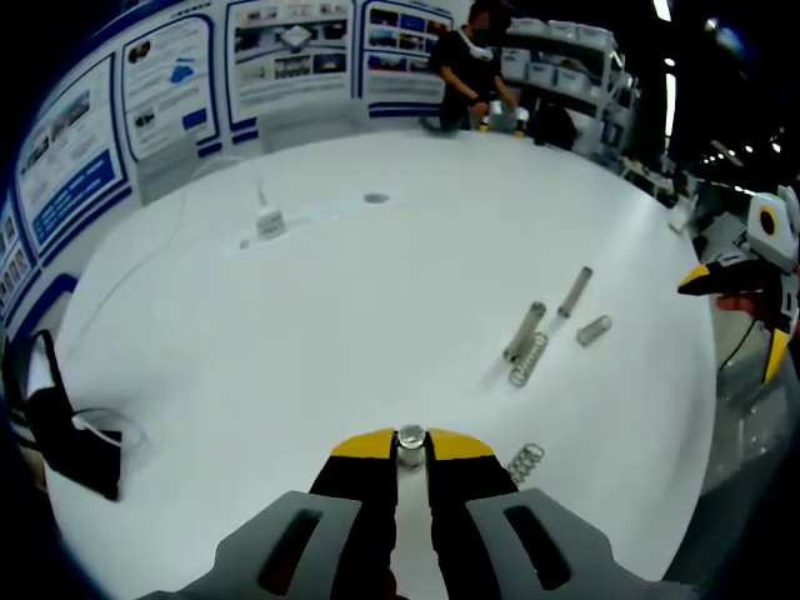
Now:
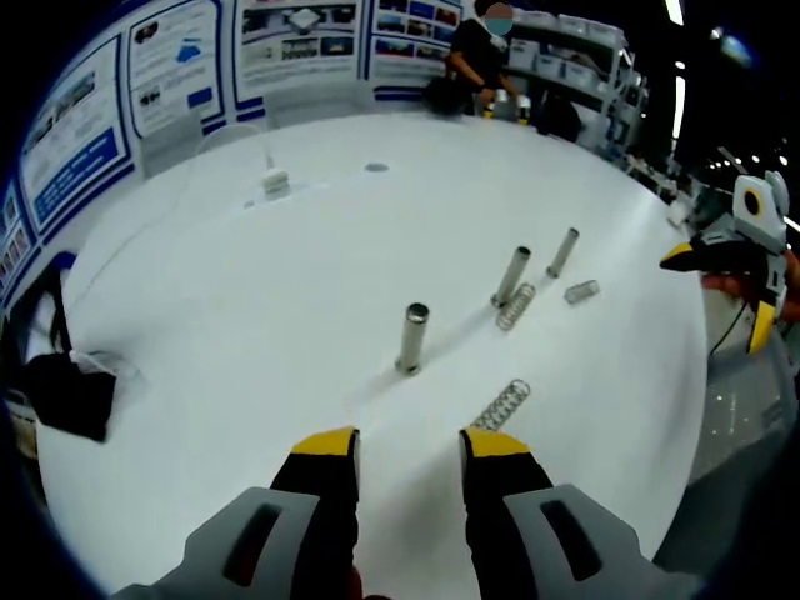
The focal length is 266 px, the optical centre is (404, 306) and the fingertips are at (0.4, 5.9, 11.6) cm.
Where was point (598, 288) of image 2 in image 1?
[610, 322]
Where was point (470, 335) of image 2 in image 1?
[483, 393]
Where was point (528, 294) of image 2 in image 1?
[541, 343]
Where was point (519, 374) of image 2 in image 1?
[533, 430]
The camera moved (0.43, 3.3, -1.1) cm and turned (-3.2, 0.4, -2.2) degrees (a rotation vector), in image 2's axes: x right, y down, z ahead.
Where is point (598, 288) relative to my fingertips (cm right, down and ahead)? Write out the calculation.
Same point in image 1: (610, 322)
Lens distortion: too large to triangulate
Depth by eye ≈ 23.2 cm
Right of the camera ≈ 21.0 cm
Down from the camera ≈ -2.0 cm
From the fingertips = (right, down, depth) - fingertips = (21.0, -2.0, 23.2) - (0.4, 5.9, 11.6) = (20.6, -7.9, 11.6) cm
Is that point where the fingertips would close? no
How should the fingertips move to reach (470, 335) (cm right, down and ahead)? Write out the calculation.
Same point in image 1: (483, 393)
Lens distortion: too large to triangulate
Depth by eye ≈ 19.5 cm
Right of the camera ≈ 5.0 cm
Down from the camera ≈ 2.2 cm
From the fingertips = (right, down, depth) - fingertips = (5.0, 2.2, 19.5) - (0.4, 5.9, 11.6) = (4.6, -3.7, 7.9) cm
Is that point where the fingertips would close? no
